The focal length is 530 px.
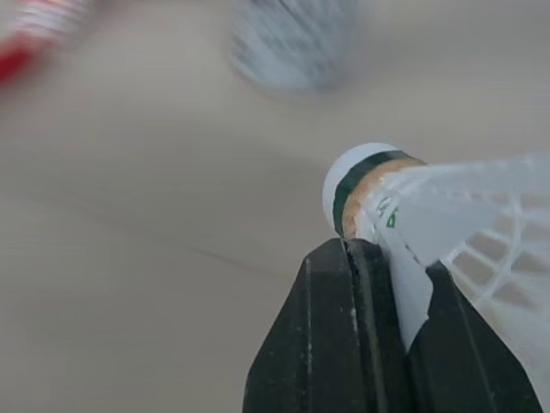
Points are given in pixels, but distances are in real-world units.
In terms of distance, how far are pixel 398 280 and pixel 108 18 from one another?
0.238m

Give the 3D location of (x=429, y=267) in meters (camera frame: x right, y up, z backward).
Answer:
(0.022, -0.009, -0.073)

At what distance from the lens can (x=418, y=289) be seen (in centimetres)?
6.9

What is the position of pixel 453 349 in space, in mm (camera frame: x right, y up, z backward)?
(21, -17, -62)

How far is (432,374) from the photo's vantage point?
0.193 ft

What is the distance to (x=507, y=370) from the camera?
0.201ft

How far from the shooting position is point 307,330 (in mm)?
65

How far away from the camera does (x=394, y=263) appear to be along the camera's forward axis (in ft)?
0.248

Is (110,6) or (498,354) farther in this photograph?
(110,6)

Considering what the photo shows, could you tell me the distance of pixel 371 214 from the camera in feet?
0.311

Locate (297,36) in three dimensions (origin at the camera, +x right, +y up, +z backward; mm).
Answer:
(10, 70, -217)

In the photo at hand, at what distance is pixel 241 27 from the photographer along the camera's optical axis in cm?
22.4

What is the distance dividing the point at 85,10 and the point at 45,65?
4.6 centimetres

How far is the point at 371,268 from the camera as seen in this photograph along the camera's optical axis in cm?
7.4

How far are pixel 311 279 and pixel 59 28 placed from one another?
223mm

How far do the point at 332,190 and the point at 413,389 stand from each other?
58 millimetres

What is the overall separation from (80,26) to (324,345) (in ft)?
0.788

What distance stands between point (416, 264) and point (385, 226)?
15mm

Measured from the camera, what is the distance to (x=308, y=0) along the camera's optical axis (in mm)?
206
